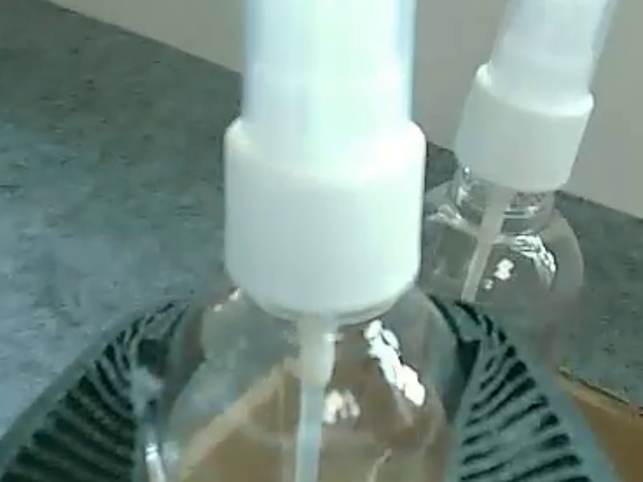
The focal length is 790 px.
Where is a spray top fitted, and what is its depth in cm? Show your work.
Location: (528, 105)
Opposite edges: (493, 49), (590, 83)
Size in pixels = √((590 − 493)² + (83 − 49)²) = 103 px
Actual size ≈ 1.8 cm
Depth = focal length × actual size / size in pixels = 790 × 1.8 / 103 = 13.8 cm
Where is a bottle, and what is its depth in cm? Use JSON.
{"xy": [502, 250], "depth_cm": 15.3}
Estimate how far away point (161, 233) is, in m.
0.298
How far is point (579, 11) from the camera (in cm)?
13.1
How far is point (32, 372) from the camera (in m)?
0.232
